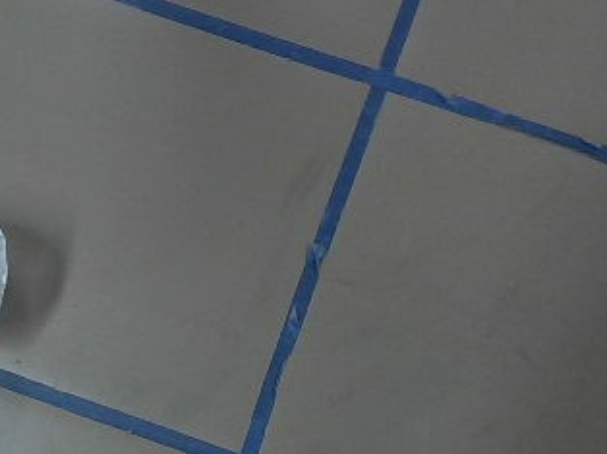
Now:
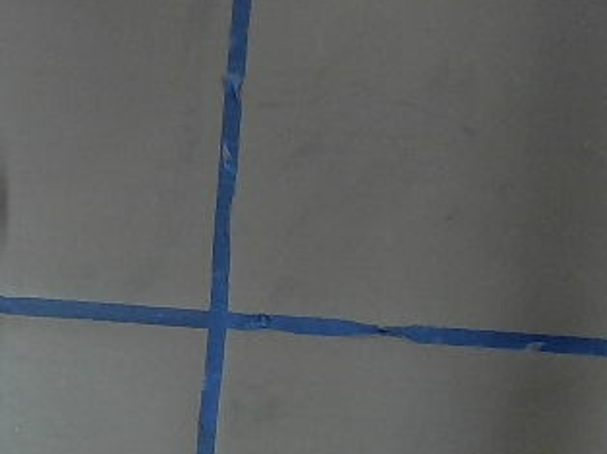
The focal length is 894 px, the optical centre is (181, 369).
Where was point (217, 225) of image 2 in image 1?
[268, 377]
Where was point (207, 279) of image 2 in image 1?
[246, 424]
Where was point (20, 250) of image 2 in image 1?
[82, 352]
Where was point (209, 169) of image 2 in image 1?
[274, 325]
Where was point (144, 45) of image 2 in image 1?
[244, 199]
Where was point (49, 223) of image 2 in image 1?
[115, 334]
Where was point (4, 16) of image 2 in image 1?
[127, 142]
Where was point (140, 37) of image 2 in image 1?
[243, 191]
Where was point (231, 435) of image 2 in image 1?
out of view
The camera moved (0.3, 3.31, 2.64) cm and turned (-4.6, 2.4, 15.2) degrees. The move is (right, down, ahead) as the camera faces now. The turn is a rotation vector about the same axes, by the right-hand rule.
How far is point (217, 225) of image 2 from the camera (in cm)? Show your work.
Match in image 1: (268, 377)
Lens distortion: small
Without the rotation = (268, 377) rotated by (4.6, -2.4, -15.2) degrees = (221, 288)
Parallax in y = 288 - 225 = 63 px
Pixels from centre = 288 - 369 = -81 px
Depth = (focal length * move down - pixels from centre * move ahead) / parallax = (894 * 3.31 - (-81) * 2.64) / 63 = (2959.14 - (-213.84)) / 63 = 3172.98 / 63 = 50.4 cm
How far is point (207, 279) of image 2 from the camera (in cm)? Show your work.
Match in image 1: (246, 424)
Lens distortion: small
Without the rotation = (246, 424) rotated by (4.6, -2.4, -15.2) degrees = (211, 339)
Parallax in y = 339 - 279 = 60 px
Pixels from centre = 339 - 369 = -30 px
Depth = (focal length * move down - pixels from centre * move ahead) / parallax = (894 * 3.31 - (-30) * 2.64) / 60 = (2959.14 - (-79.2)) / 60 = 3038.34 / 60 = 50.6 cm
